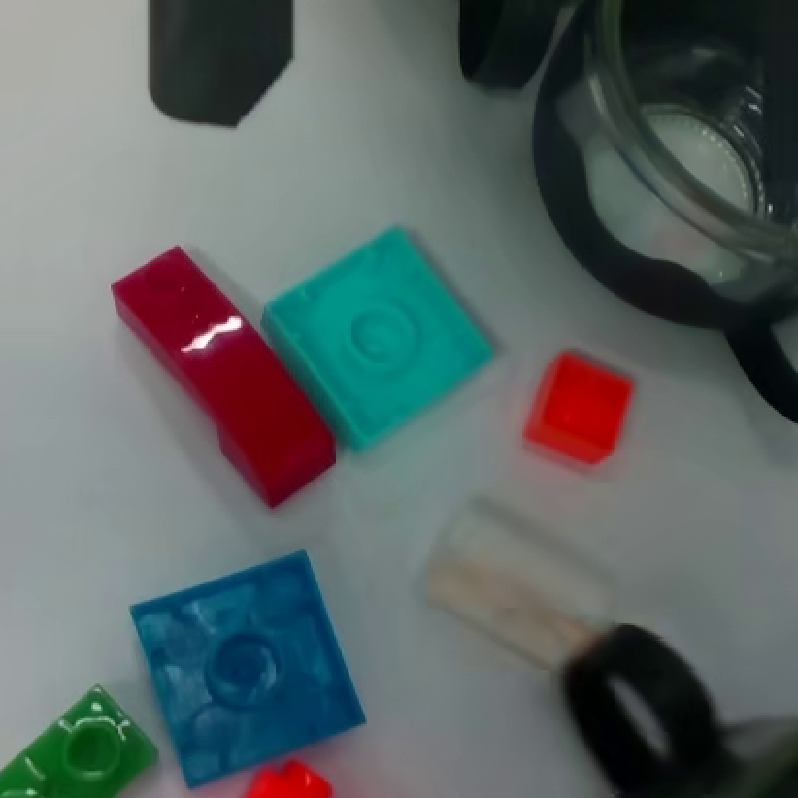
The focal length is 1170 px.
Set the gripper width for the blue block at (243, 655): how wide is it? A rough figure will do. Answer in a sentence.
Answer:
The real-world width of the blue block at (243, 655) is close to 3 cm.
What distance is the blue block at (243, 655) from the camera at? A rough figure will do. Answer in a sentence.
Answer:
The blue block at (243, 655) has a depth from the camera of 20 cm.
